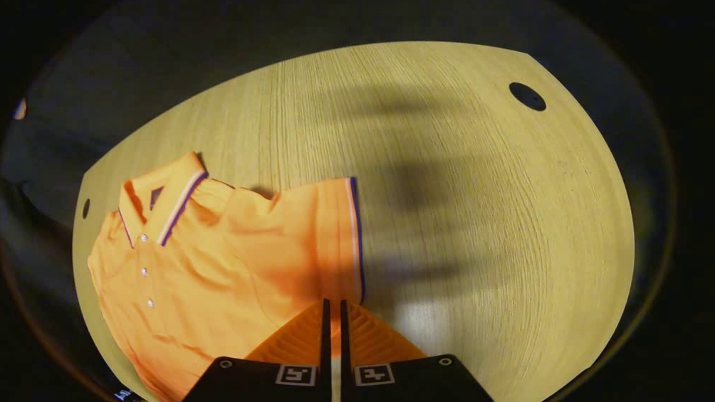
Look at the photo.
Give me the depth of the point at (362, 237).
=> 17 cm
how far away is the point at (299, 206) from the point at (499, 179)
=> 17 cm
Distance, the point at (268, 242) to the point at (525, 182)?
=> 23 cm
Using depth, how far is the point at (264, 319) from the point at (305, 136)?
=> 18 cm
